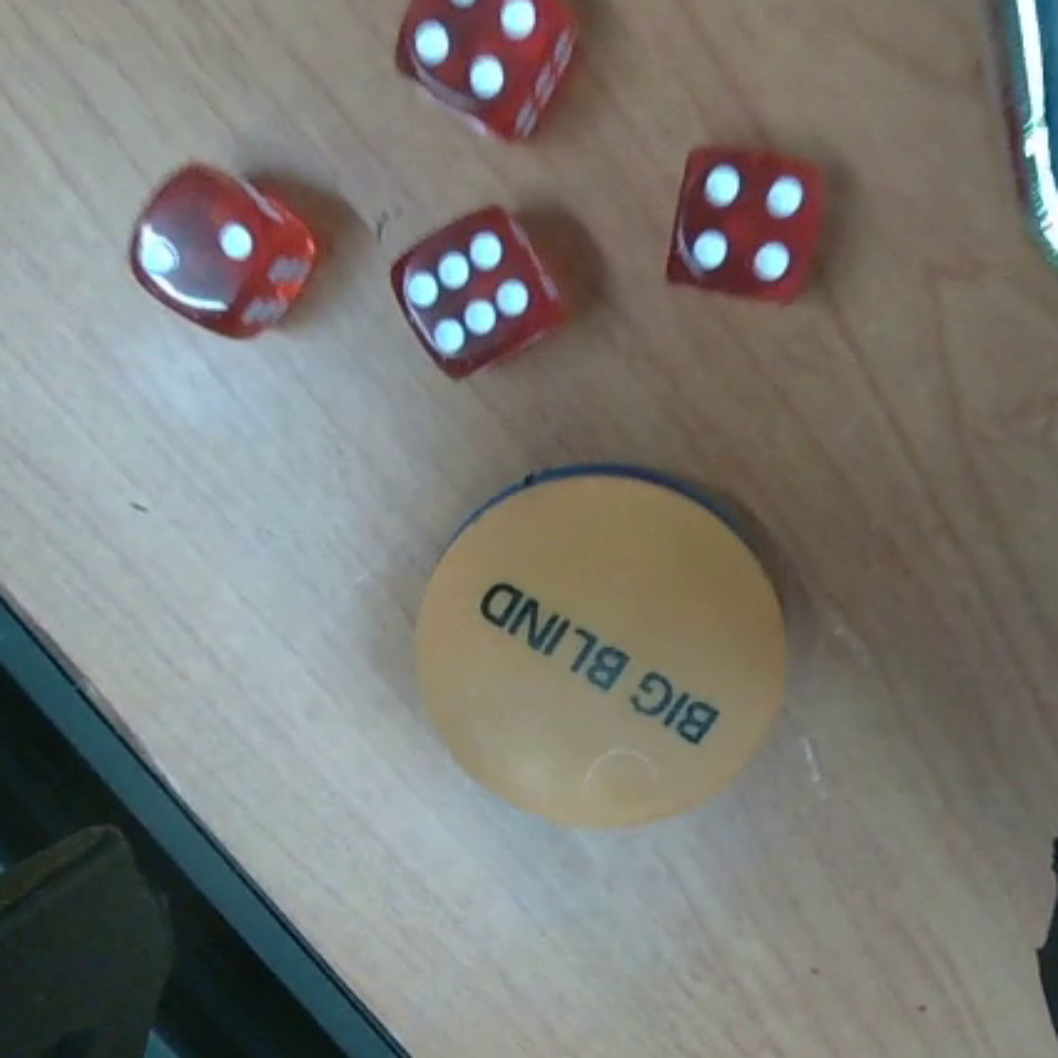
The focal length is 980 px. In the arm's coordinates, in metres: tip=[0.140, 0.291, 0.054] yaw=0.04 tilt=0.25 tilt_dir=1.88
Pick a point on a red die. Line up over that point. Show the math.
Red die: at (222, 255)
Spot straight below the gripper: (617, 729)
Offset right in the picture ~ -0.046 m
Offset up in the picture ~ 0.061 m
Picture right, in the arm's axes = (cos(yaw), sin(yaw)) = (cos(0.04), sin(0.04)) = (0.999, 0.040)
Picture up, in the arm's axes = (-sin(yaw), cos(yaw)) = (-0.040, 0.999)
Move = offset right * picture right + offset up * picture up = -0.046 * (0.999, 0.040) + 0.061 * (-0.040, 0.999) = (-0.048, 0.059) m
Goal = tip + move = (0.140, 0.291) + (-0.048, 0.059) = (0.092, 0.350) m
Distance to move = sqrt((-0.048)**2 + 0.059**2) = 0.076 m
Lined up before moving (within 0.02 m)? 0.076 >= 0.02, so no
